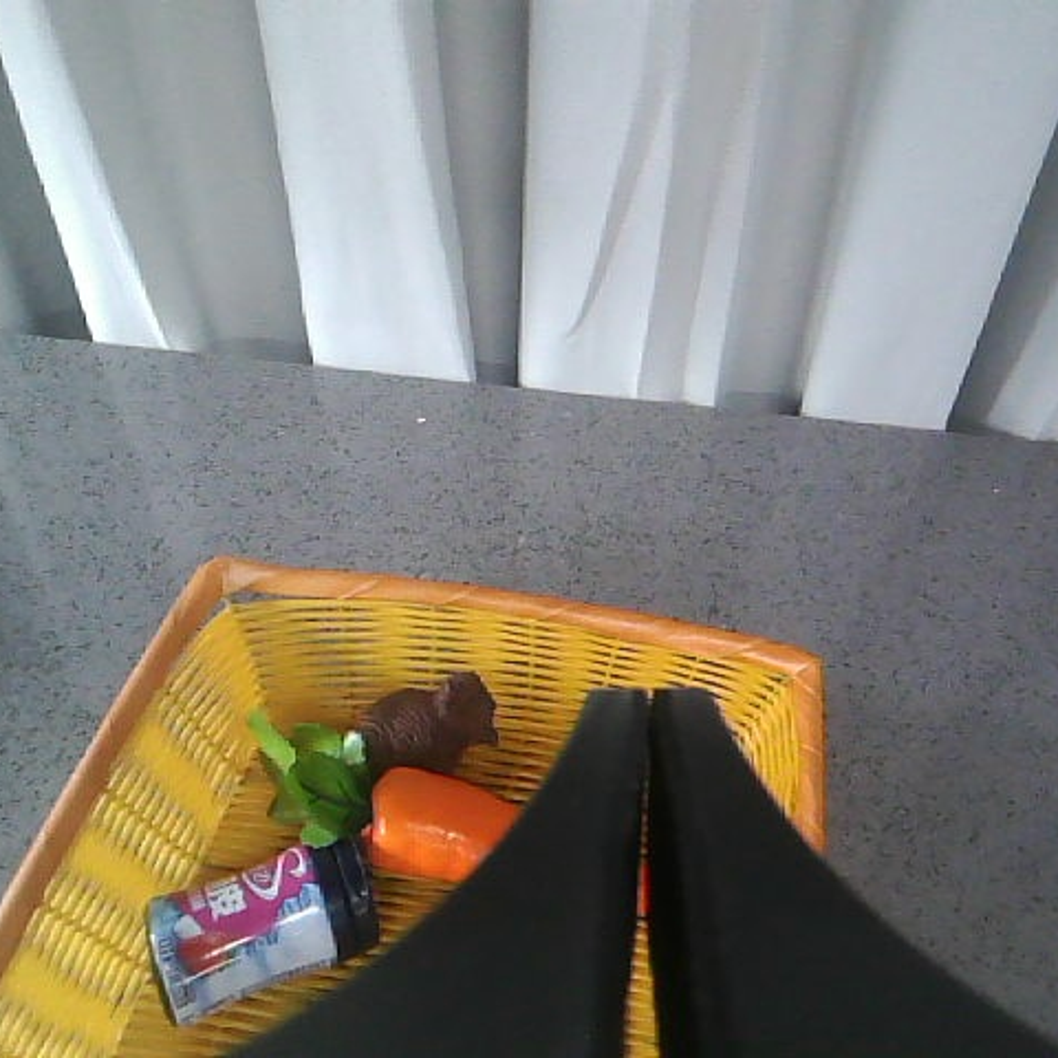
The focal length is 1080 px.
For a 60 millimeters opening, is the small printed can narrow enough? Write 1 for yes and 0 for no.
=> 1
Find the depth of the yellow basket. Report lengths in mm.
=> 445 millimeters
